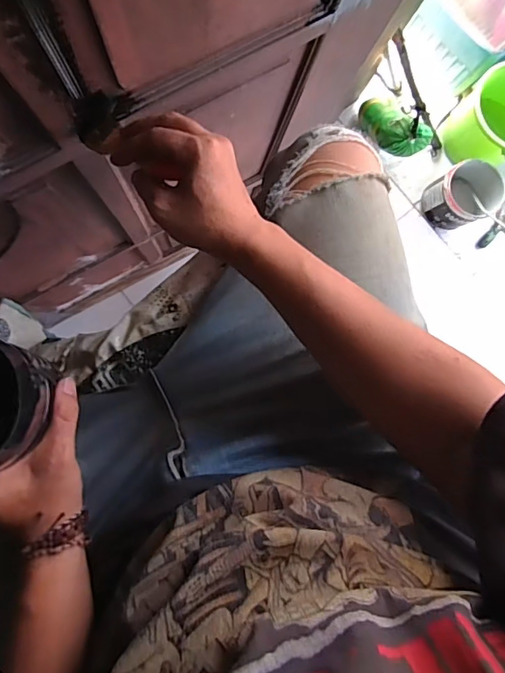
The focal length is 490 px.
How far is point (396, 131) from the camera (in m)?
1.375
